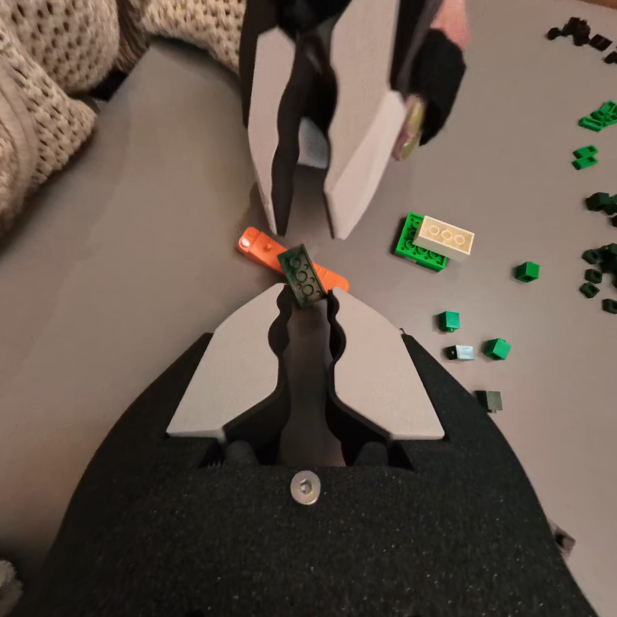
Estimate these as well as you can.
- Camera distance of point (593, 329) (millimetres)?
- 162mm
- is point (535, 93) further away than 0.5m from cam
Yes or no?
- No
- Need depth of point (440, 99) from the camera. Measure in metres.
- 0.109m
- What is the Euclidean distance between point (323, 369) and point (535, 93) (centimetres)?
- 29.5cm
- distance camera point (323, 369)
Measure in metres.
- 0.148m
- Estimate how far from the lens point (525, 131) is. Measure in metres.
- 0.208m
